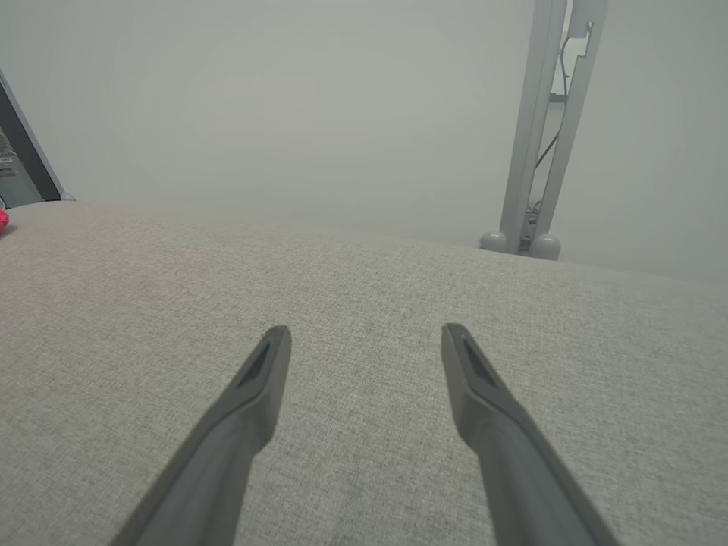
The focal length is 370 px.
1. Depth of the grey metal post at (537, 130) from the viewer? Answer in a sentence.
It's roughly 50.5 centimetres from the lens.
2. Depth of the surface at (187, 74) from the viewer? Answer in a sentence.
It's roughly 62.7 centimetres from the lens.
3. Depth of the surface at (536, 321) from the viewer? Answer in a sentence.
It's roughly 22.1 centimetres from the lens.
